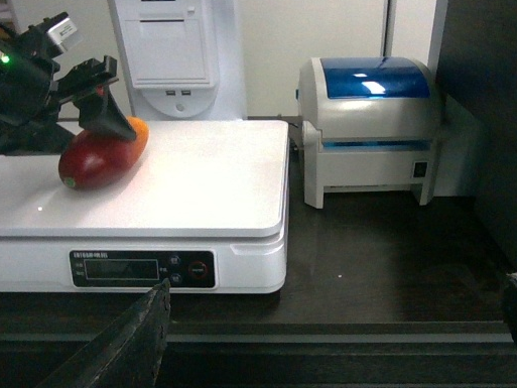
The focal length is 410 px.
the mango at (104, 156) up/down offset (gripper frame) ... down: 8.7 centimeters
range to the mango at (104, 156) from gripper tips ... 35.1 centimeters
